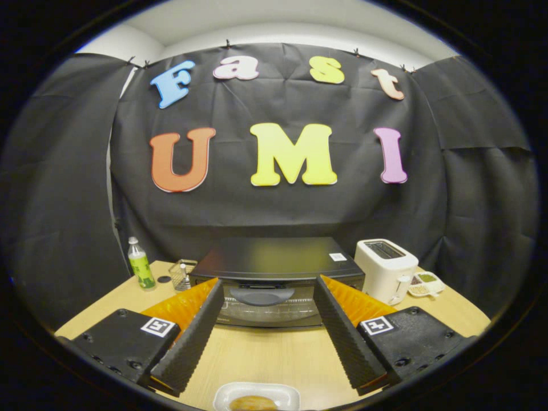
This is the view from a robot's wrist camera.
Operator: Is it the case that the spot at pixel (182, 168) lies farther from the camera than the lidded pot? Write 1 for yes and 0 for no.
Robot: I can't tell, because I don't see any lidded pot.
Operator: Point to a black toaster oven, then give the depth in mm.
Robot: (275, 268), 328 mm
